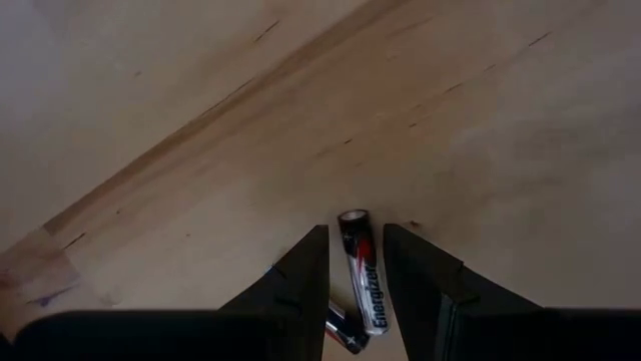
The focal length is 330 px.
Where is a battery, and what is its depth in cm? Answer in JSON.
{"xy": [355, 225], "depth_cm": 10.7}
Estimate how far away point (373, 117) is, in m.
0.10
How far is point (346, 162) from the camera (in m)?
0.10
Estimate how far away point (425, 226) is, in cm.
10.5
